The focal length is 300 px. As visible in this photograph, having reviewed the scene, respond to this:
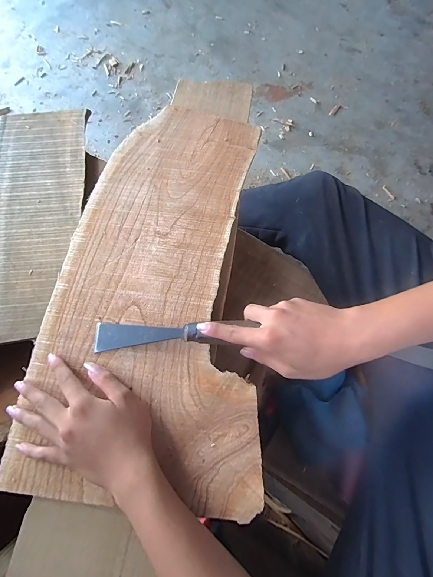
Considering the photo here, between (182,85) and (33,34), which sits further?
(33,34)

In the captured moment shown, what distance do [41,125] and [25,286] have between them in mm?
363

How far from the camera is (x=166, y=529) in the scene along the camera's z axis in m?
0.30

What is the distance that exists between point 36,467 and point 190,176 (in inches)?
16.23

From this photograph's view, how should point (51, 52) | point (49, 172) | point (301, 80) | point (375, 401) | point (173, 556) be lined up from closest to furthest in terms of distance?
point (173, 556)
point (375, 401)
point (49, 172)
point (301, 80)
point (51, 52)

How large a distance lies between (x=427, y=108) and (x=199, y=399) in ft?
4.12

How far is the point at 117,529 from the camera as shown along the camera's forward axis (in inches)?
14.67

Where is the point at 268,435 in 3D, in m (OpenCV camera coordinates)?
(0.080, 0.223, 0.487)

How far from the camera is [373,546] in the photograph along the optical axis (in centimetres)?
36.0

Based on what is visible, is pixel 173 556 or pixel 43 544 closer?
pixel 173 556

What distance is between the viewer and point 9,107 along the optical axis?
1.07 m

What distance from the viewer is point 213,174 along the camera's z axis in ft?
1.42

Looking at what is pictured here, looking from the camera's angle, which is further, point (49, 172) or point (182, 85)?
point (49, 172)

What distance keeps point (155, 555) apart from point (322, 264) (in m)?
0.41

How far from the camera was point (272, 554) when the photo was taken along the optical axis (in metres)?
0.64

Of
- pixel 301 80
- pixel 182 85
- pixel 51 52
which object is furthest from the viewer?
pixel 51 52

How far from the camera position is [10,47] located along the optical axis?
115.5cm

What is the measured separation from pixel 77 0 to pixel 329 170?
4.472ft

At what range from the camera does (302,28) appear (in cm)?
105.7

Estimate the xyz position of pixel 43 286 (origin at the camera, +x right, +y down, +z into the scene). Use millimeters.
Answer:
(-309, -9, 534)

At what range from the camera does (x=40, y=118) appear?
616 mm

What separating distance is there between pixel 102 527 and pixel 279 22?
1572 mm

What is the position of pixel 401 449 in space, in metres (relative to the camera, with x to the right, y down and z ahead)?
(0.222, 0.189, 0.377)
